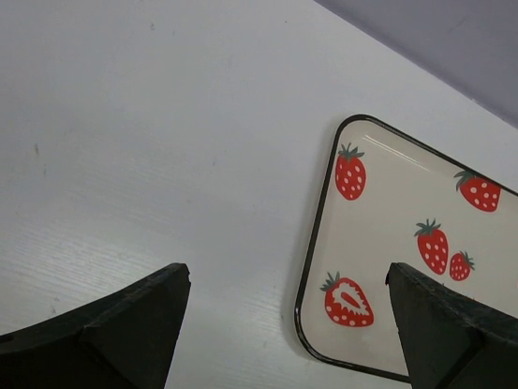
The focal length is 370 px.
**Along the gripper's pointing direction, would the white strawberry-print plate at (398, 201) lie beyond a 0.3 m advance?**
No

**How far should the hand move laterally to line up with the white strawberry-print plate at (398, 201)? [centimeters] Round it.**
12 cm right

